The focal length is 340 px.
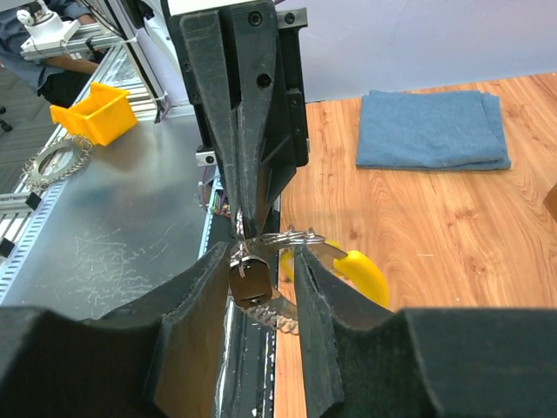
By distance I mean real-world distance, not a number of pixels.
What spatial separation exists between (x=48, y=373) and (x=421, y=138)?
63.7 centimetres

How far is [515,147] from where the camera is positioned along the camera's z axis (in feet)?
1.849

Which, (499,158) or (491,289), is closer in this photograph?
(491,289)

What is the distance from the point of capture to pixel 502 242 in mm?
468

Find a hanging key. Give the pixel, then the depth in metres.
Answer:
[252,283], 0.160 metres

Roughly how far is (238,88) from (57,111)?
0.772m

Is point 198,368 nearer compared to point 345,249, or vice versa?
point 198,368

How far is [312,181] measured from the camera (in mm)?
598

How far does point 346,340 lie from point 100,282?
0.591m

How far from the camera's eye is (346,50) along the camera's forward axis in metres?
0.697

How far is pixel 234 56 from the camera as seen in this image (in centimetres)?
18.0

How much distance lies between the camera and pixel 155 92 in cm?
78.4

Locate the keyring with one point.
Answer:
(287, 237)

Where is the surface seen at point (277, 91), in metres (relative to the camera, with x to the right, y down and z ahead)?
(0.001, -0.067, 0.195)

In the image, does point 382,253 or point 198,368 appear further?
point 382,253

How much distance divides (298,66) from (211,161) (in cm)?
8.5

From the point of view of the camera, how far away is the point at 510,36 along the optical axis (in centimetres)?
66.2

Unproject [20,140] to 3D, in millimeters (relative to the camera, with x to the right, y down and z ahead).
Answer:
(-1791, -463, 2347)

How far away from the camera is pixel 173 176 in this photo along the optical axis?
0.671 meters
